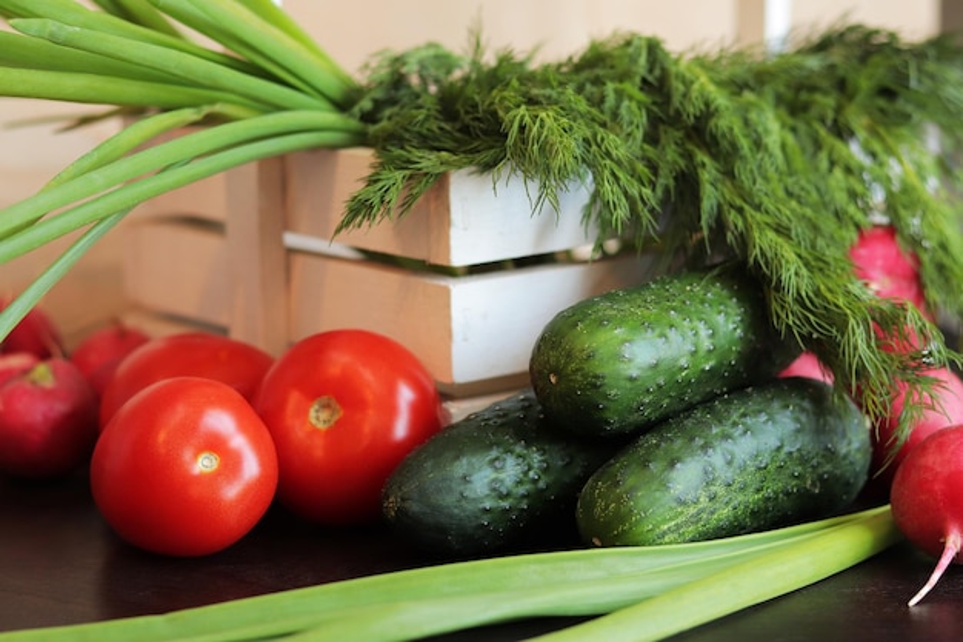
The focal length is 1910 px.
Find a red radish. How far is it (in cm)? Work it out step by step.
Pixel: (888, 267)
Edges: (860, 233), (928, 314)
Size in the image = sqrt((928 - 860)^2 + (314 - 233)^2) = 106 px
Actual size ≈ 4.3 cm
Depth = focal length * actual size / size in the image = 1910 * 4.3 / 106 = 77.5 cm
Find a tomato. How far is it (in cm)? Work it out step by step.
Pixel: (345, 421)
Edges: (306, 518), (379, 334)
Size in the image = sqrt((379 - 306)^2 + (518 - 334)^2) = 198 px
Actual size ≈ 6.8 cm
Depth = focal length * actual size / size in the image = 1910 * 6.8 / 198 = 65.6 cm
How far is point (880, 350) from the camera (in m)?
0.661
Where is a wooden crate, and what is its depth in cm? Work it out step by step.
Pixel: (356, 288)
Edges: (129, 242), (642, 279)
Size in the image = sqrt((642 - 129)^2 + (279 - 242)^2) = 514 px
Actual size ≈ 19.8 cm
Depth = focal length * actual size / size in the image = 1910 * 19.8 / 514 = 73.6 cm
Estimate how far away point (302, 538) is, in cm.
66.7
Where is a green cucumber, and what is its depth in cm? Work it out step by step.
Pixel: (733, 467)
Edges: (576, 513), (868, 427)
Size in the image = sqrt((868 - 576)^2 + (513 - 427)^2) = 304 px
Actual size ≈ 10.2 cm
Depth = focal length * actual size / size in the image = 1910 * 10.2 / 304 = 64.1 cm
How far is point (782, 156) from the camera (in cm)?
73.4
